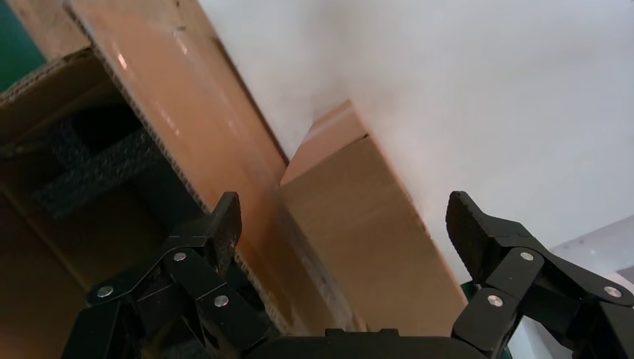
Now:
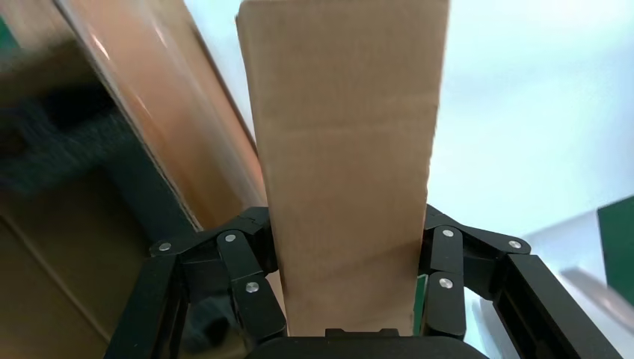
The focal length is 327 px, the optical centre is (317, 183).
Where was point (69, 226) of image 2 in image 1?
[95, 238]
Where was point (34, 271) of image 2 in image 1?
[64, 286]
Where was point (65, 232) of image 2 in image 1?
[92, 244]
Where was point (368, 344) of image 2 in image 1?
on the gripper
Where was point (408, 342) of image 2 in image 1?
on the gripper
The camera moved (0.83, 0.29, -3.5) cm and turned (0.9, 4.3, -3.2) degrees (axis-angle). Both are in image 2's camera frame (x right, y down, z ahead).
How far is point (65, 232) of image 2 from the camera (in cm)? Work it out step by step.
Same point in image 1: (92, 244)
Lens distortion: small
With the camera's turn undone = (92, 244) rotated by (-0.9, -4.3, 3.2) degrees = (50, 239)
Disparity in x = 50 − 65 = -15 px
Pixels from centre = 50 − 317 = -267 px
Depth = (focal length × move right − pixels from centre × move ahead) ÷ disparity = (327 × 0.83 − (-267) × (-3.5)) ÷ (-15) = (271.41 − 934.5) ÷ (-15) = -663.09 ÷ (-15) = 44.2 cm
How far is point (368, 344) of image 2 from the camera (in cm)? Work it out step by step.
Same point in image 1: it moves with the camera, so can't triangulate
Depth by eye ≈ 7.3 cm
